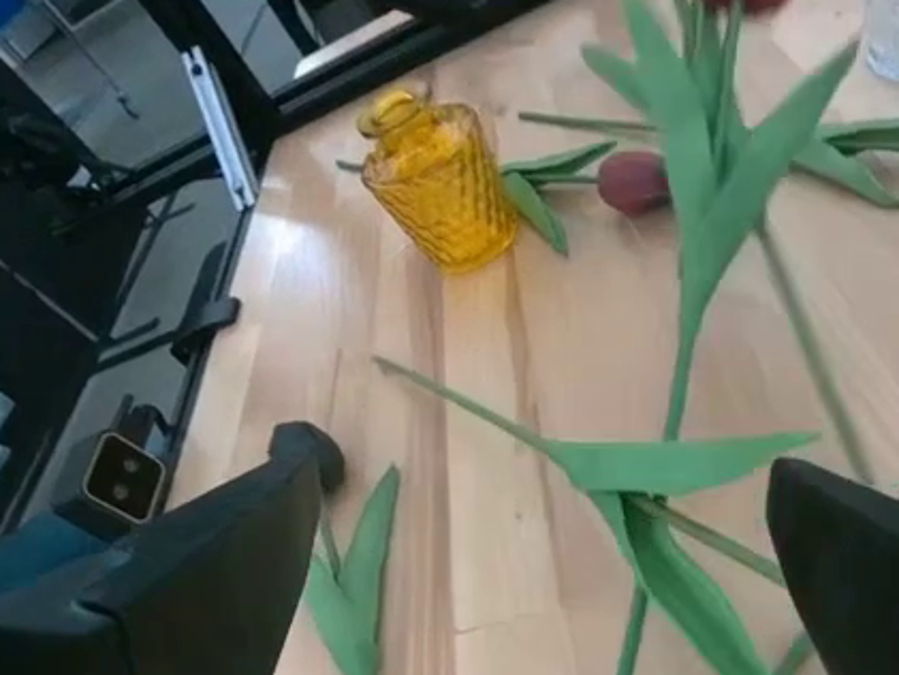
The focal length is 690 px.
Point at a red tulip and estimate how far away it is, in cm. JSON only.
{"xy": [635, 186], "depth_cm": 35.4}
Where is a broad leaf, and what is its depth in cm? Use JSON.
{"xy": [526, 197], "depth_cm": 40.8}
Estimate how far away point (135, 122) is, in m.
3.564
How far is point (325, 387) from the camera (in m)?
0.399
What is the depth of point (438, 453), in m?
0.329
